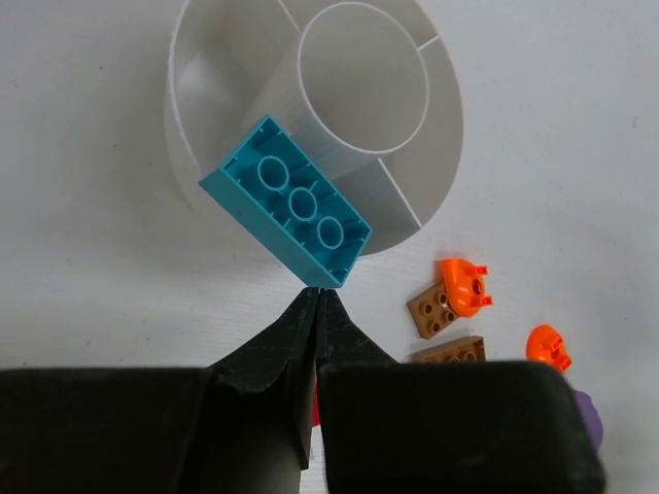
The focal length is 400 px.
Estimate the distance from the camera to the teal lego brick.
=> 15.3 centimetres
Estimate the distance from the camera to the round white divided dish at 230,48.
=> 23.6 centimetres
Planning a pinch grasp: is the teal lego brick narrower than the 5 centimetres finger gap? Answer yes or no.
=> yes
